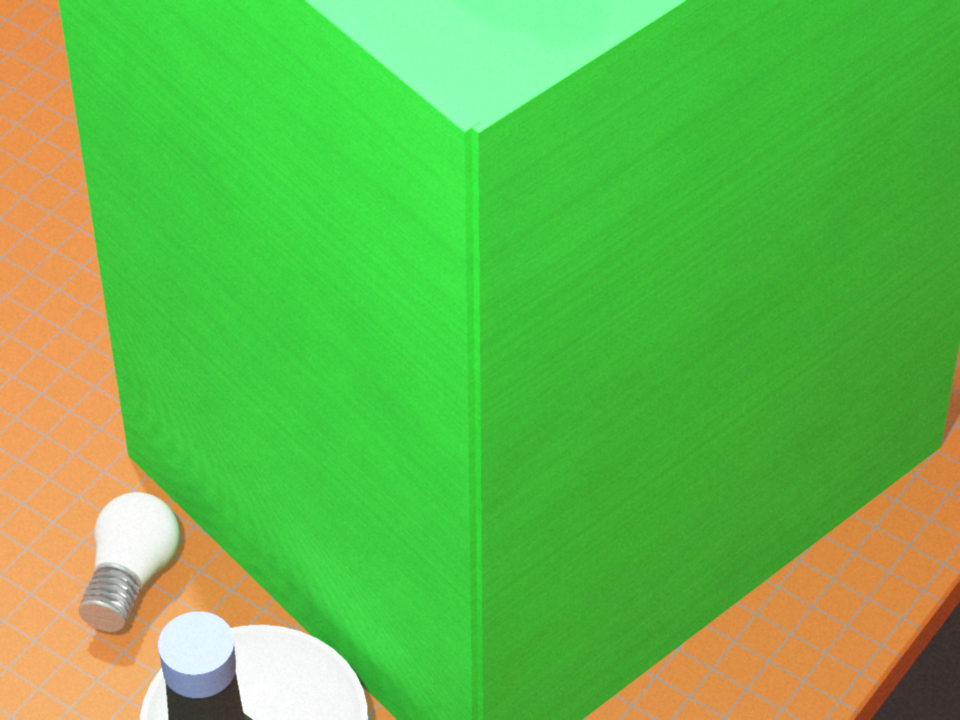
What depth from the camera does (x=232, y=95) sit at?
1304 millimetres

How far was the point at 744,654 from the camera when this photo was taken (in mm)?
1576

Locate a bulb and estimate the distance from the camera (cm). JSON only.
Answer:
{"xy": [127, 556], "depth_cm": 157.3}

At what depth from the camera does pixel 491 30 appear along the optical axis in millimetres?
1192

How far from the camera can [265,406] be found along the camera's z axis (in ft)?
4.804

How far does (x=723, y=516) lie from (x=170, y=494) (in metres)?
0.310

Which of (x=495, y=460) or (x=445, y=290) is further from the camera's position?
(x=495, y=460)

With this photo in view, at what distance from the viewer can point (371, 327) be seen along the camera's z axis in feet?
4.328

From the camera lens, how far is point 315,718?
1546 mm

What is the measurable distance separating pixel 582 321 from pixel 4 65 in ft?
2.165

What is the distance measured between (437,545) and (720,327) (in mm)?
162

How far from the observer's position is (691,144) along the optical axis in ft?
4.179

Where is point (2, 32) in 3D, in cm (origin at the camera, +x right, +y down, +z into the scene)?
(-29.1, -19.9, 186.7)

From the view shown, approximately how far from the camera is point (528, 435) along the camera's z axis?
132.9 centimetres

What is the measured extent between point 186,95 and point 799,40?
0.269m

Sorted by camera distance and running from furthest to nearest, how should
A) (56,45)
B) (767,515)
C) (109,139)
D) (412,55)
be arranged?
(56,45) > (767,515) > (109,139) > (412,55)

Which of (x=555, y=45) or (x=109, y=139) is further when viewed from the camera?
(x=109, y=139)

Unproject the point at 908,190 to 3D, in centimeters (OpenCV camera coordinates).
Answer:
(20.1, -8.0, 144.2)
